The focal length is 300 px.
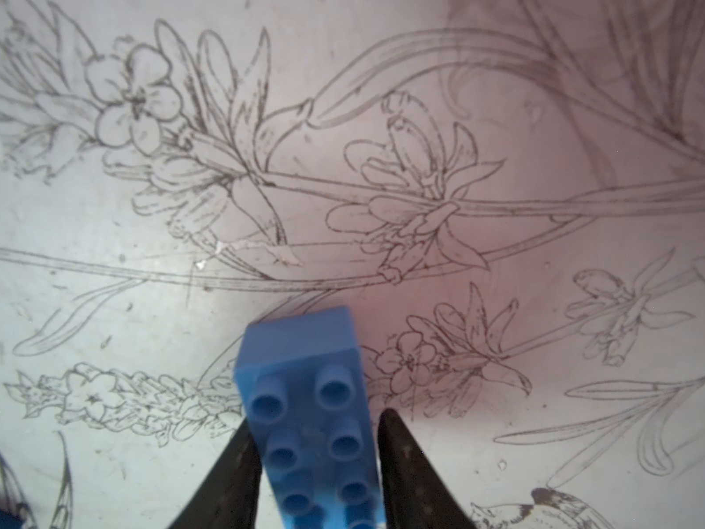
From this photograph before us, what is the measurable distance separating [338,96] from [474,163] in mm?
39

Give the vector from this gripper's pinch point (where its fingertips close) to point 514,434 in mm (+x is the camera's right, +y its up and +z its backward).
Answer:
(69, -10, -23)

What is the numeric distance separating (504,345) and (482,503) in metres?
0.07

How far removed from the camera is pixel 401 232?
85 millimetres

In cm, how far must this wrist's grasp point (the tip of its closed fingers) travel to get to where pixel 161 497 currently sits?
7.2

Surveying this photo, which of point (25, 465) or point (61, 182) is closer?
point (61, 182)

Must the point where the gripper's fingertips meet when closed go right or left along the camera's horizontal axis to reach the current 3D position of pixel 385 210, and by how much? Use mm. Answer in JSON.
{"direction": "right", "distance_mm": 18}

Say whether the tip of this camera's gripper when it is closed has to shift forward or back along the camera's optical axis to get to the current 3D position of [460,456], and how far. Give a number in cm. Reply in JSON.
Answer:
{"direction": "forward", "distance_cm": 2.4}

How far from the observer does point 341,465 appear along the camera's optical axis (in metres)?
0.08

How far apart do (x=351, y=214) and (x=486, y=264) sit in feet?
0.14

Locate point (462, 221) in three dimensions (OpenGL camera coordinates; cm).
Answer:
(3.0, 1.1, -8.7)

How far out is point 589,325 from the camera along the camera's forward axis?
10.6cm

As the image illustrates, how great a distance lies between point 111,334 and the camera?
0.08 metres

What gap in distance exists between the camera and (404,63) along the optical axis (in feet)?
0.23

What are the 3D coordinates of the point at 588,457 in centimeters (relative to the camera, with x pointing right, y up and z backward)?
(9.3, -7.1, -13.0)

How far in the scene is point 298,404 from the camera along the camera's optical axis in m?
0.07

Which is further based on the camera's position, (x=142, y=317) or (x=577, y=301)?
(x=577, y=301)

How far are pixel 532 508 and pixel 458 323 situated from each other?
0.10m

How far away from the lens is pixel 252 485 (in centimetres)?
8.2

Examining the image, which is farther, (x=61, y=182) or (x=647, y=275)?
(x=647, y=275)

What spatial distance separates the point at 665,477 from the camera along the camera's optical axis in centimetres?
14.0

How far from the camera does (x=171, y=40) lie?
2.40 inches

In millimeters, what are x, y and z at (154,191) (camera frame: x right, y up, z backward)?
(-51, 18, -71)

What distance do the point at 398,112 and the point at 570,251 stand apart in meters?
0.07

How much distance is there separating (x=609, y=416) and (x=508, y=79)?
0.12 m
